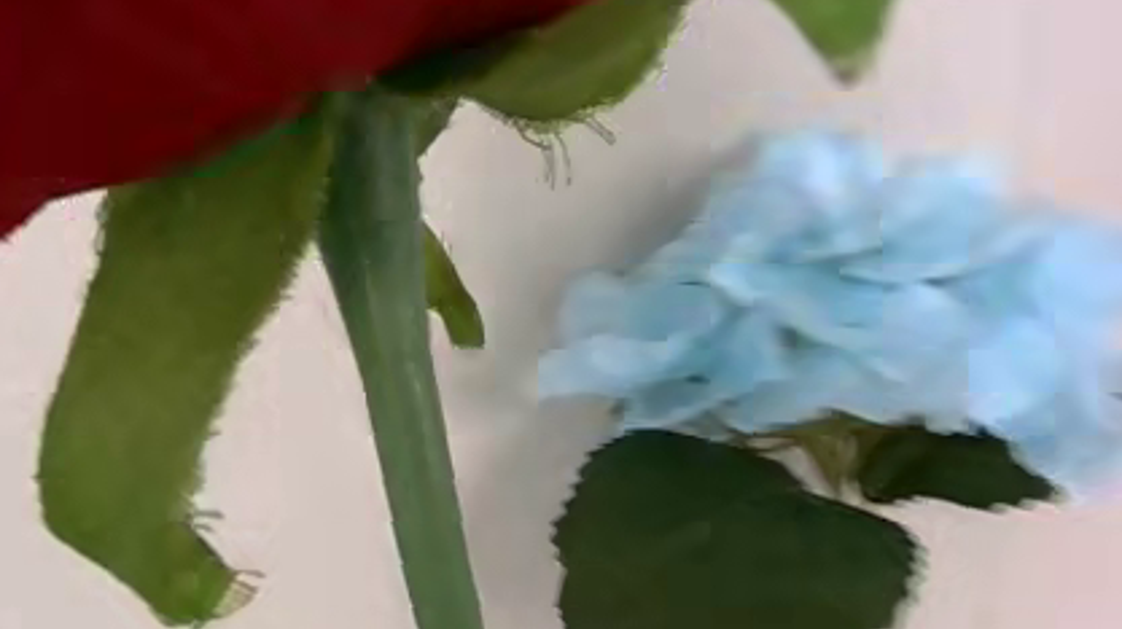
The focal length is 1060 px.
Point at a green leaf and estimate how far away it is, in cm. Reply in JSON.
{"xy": [655, 552], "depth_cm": 26.8}
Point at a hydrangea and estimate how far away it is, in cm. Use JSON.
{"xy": [803, 278], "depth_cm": 24.8}
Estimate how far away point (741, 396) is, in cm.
25.2
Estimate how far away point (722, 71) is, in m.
0.30
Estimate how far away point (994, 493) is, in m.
0.29
